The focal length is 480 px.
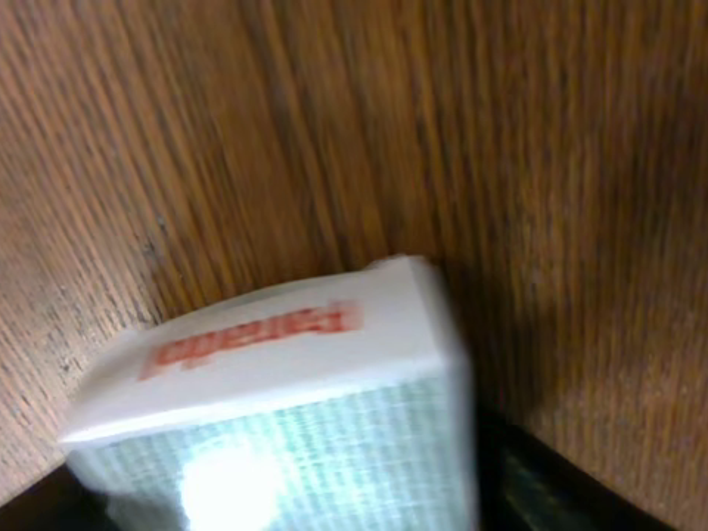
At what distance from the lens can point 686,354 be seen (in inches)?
3.72

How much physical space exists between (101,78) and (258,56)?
0.02 meters

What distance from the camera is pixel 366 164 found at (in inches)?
2.85

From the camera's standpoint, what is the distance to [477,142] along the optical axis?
0.07 metres

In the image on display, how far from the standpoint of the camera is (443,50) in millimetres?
66

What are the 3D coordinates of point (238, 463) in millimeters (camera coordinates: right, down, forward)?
(-15, 26, 61)

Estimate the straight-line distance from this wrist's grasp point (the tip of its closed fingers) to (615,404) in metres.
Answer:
0.06

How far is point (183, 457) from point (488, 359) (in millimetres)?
57

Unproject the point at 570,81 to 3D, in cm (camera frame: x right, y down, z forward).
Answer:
(3.0, -2.6, 6.9)

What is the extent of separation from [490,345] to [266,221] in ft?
0.15

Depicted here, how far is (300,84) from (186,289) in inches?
1.53

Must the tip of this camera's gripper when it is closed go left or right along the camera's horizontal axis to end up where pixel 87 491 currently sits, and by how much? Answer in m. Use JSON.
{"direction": "left", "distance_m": 0.030}

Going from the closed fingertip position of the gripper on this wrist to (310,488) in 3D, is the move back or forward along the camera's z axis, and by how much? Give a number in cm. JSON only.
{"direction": "back", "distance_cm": 3.1}

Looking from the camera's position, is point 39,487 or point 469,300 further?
point 469,300

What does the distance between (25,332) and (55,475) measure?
0.101ft

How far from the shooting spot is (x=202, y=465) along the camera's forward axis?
0.06 metres

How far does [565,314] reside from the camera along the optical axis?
8.8 cm

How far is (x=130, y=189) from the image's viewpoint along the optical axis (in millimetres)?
72

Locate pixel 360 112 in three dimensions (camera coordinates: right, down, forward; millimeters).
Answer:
(1, -22, 69)

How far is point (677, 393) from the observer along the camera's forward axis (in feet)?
0.32

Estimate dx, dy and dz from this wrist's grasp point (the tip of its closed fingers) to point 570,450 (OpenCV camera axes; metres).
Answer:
(0.054, 0.005, 0.010)

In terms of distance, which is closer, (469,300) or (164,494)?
(164,494)

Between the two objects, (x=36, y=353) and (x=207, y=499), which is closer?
(x=207, y=499)

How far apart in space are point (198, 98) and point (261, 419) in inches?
1.77

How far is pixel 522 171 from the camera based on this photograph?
0.07 meters
